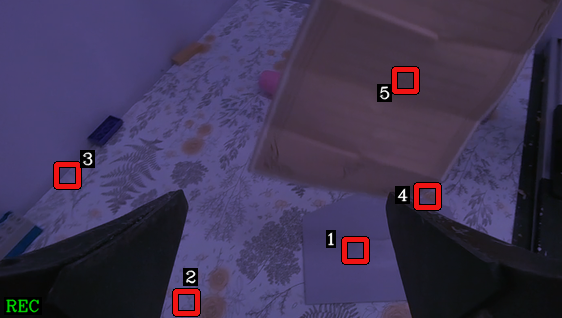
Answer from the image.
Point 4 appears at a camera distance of 52.5 centimetres.
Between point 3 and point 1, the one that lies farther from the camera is point 3.
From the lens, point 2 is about 46.5 centimetres away.
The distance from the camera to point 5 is 26.6 centimetres.
